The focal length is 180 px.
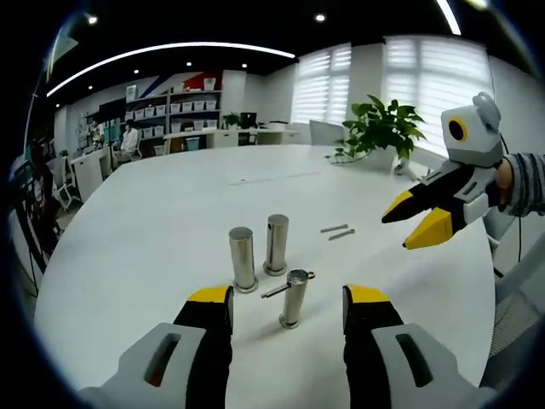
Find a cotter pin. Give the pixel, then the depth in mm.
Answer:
(274, 290), 103 mm

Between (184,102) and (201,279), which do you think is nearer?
(201,279)

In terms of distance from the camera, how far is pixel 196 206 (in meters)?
0.308

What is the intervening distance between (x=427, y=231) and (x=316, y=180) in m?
0.395

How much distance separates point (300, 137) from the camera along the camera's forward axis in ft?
11.388

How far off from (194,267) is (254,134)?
4067 mm

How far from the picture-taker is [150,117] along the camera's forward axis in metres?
3.366

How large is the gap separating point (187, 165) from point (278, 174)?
1.115 feet

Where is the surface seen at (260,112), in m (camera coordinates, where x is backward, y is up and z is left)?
(-5.056, 3.019, 0.723)

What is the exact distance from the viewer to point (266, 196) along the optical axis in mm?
370

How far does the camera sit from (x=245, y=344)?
11.2cm

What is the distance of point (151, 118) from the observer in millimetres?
3400

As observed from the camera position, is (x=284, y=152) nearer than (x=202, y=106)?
Yes

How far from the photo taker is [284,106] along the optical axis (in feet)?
13.996

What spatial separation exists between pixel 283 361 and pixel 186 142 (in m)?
5.089

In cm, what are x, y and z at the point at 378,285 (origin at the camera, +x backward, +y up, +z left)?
(-17.4, -8.8, -11.0)

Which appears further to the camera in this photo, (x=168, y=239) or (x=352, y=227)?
(x=352, y=227)

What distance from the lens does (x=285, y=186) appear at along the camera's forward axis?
0.436 meters
